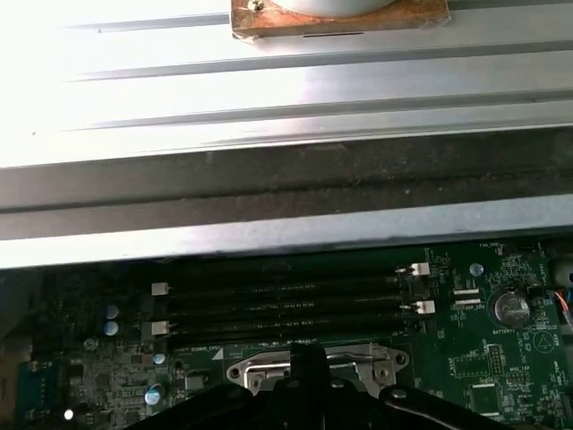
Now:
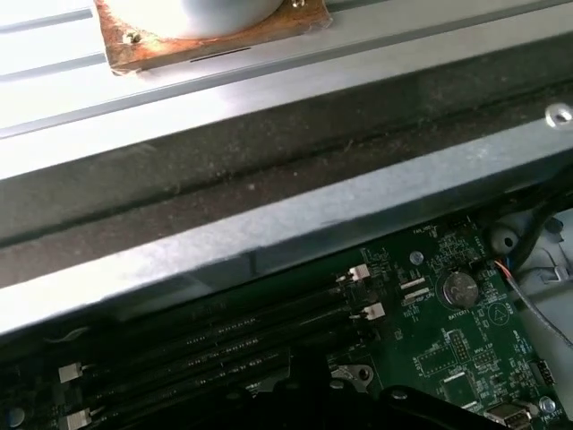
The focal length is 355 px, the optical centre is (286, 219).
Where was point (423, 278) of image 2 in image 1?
[477, 289]
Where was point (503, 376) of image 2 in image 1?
[532, 399]
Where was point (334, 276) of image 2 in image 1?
[394, 266]
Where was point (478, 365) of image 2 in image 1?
[509, 382]
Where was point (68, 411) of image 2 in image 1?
[149, 319]
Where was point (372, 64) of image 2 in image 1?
[479, 71]
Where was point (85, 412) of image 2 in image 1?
[166, 323]
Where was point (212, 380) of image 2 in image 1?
[267, 327]
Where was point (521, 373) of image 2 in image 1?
[551, 401]
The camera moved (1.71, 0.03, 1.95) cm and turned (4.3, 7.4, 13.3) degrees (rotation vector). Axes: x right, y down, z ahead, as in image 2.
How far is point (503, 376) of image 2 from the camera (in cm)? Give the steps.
Same point in image 1: (532, 399)
Lens distortion: small
Corrected for the turn = (532, 399) rotated by (-4.3, -7.4, -13.3) degrees = (511, 362)
Parallax in y = 362 - 376 = -14 px
Pixels from centre = 362 - 219 = 143 px
Depth = (focal length * move down - pixels from centre * move ahead) / parallax = (355 * 0.03 - 143 * 1.95) / (-14) = (10.65 - 278.85) / (-14) = -268.2 / (-14) = 19.2 cm
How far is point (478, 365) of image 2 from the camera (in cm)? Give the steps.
Same point in image 1: (509, 382)
Lens distortion: small
Corrected for the turn = (509, 382) rotated by (-4.3, -7.4, -13.3) degrees = (488, 352)
Parallax in y = 352 - 365 = -13 px
Pixels from centre = 352 - 219 = 133 px
Depth = (focal length * move down - pixels from centre * move ahead) / parallax = (355 * 0.03 - 133 * 1.95) / (-13) = (10.65 - 259.35) / (-13) = -248.7 / (-13) = 19.1 cm
